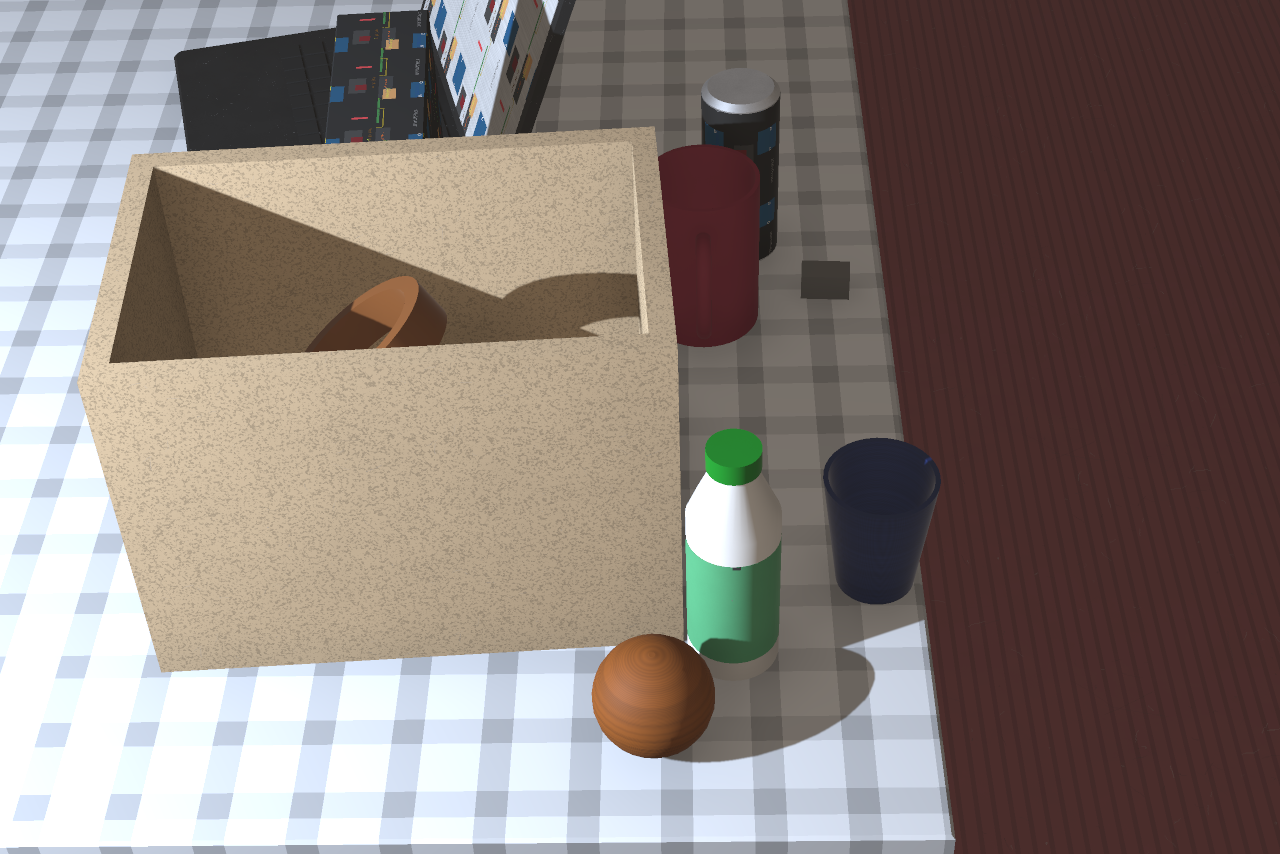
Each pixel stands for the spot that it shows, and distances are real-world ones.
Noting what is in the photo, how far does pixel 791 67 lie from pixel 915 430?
68.2 cm

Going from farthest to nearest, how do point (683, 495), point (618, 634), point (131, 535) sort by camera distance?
point (683, 495) → point (618, 634) → point (131, 535)

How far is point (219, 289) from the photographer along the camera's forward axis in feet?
3.89

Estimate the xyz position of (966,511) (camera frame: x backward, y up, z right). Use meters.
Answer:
(-2.083, -0.089, 0.343)

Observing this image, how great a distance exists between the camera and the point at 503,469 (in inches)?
41.00

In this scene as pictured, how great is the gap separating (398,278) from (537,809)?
0.30m

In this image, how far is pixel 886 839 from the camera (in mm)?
1037

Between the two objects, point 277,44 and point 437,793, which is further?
point 277,44

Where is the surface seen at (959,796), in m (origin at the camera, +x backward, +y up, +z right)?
(-1.811, -0.338, 0.292)

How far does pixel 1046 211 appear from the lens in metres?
2.47

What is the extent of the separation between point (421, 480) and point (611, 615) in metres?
0.15

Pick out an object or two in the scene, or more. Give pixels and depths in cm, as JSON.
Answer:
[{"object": "bottle", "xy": [733, 560], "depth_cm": 105.2}, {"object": "block", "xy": [825, 280], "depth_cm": 135.8}]

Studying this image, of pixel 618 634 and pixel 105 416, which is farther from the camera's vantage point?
pixel 618 634

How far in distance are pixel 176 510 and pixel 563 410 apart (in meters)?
0.22

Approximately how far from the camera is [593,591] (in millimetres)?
1108

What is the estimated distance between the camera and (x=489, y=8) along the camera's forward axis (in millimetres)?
1466

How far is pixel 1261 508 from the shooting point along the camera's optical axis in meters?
2.07

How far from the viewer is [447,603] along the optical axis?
3.636 ft
